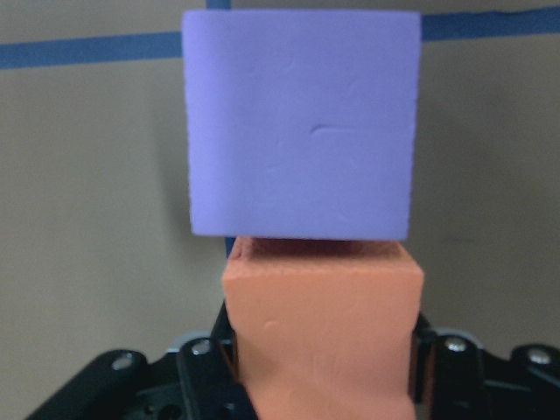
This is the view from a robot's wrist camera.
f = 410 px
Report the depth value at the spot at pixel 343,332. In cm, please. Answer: Depth: 12.1 cm.
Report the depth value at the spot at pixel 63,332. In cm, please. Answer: Depth: 18.9 cm.
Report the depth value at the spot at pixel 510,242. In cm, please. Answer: Depth: 17.3 cm.
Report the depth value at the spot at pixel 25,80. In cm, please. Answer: Depth: 16.7 cm.
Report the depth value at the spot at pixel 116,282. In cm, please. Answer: Depth: 18.3 cm.
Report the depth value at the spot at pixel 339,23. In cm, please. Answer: Depth: 10.0 cm.
